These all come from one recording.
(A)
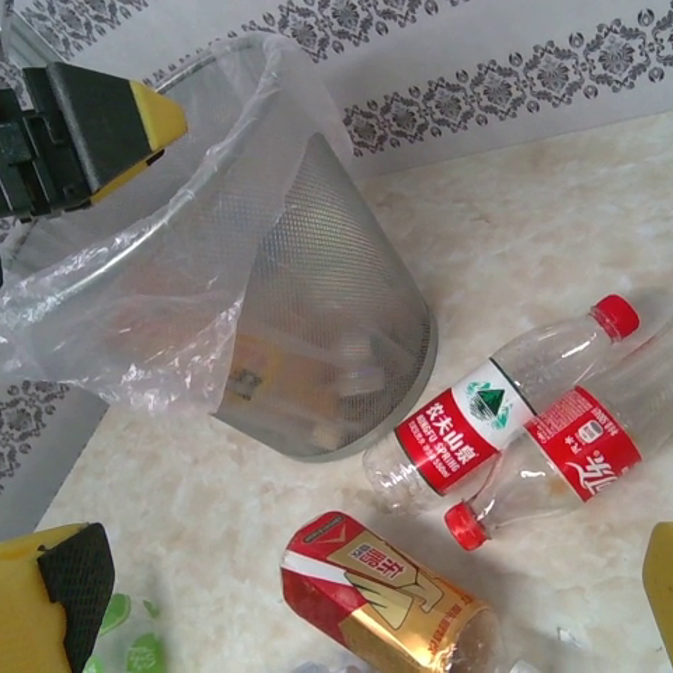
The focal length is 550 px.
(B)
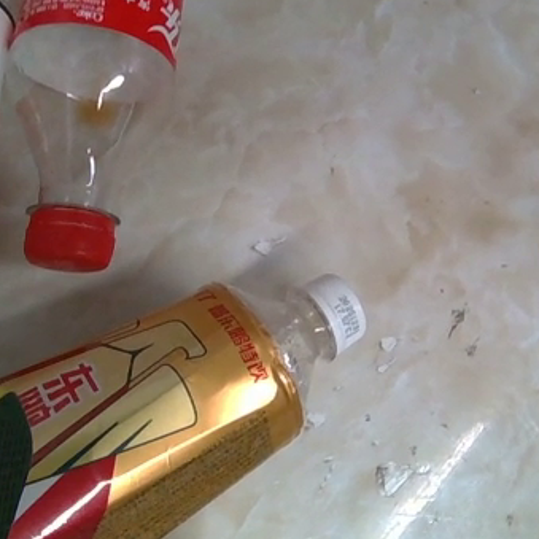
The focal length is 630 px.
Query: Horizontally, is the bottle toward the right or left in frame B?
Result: Left
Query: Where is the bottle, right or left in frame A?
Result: Right
